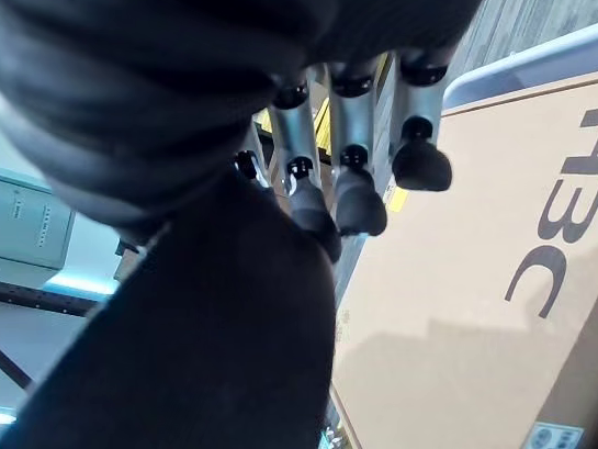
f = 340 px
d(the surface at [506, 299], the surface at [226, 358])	29.1 cm.
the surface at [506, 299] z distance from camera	28.9 cm.
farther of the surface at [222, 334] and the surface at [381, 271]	The surface at [381, 271].
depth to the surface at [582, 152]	27.6 cm.
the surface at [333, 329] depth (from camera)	8.5 cm.
